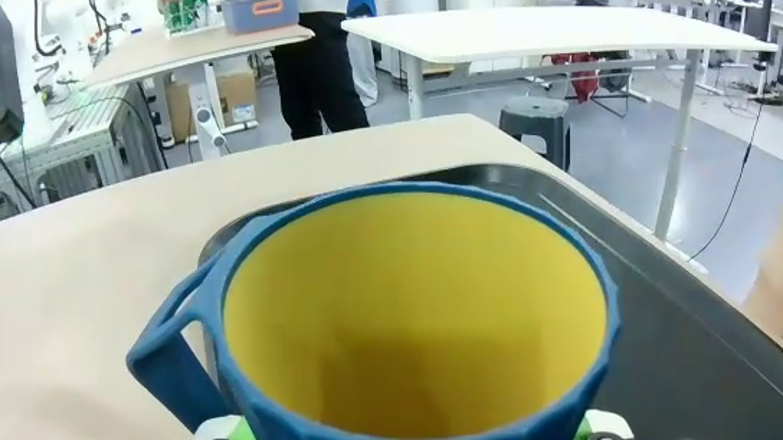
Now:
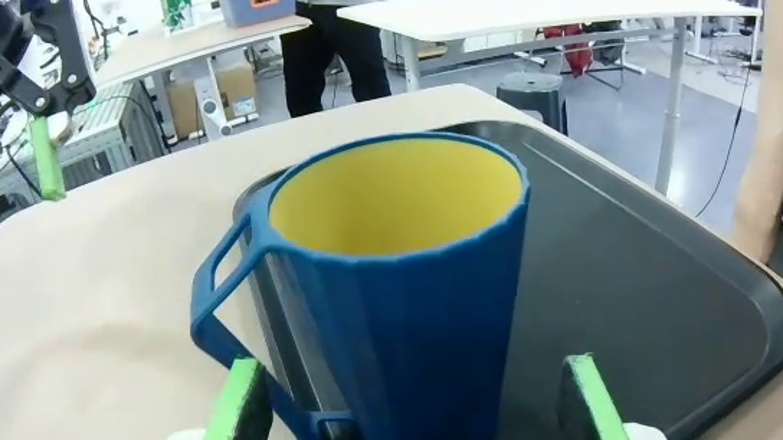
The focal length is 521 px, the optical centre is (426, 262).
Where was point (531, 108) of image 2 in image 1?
[535, 133]
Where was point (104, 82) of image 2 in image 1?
[96, 83]
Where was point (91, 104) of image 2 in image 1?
[84, 104]
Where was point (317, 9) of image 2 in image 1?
[322, 19]
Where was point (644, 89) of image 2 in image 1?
[649, 119]
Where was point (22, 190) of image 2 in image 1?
[8, 189]
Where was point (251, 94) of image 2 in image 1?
[251, 101]
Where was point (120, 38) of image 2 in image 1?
[122, 35]
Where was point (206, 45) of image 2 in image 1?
[203, 51]
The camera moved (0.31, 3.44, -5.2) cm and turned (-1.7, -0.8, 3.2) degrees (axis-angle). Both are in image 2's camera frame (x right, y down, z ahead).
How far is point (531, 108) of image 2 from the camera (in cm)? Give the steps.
Same point in image 1: (535, 133)
Lens distortion: small
Without the rotation = (535, 133) rotated by (1.7, 0.8, -3.2) degrees = (536, 110)
Parallax in x = 536 - 531 = 5 px, too small to triangulate
Depth ≈ 203.1 cm
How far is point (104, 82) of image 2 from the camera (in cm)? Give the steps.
Same point in image 1: (96, 83)
Lens distortion: too large to triangulate
Depth ≈ 111.6 cm
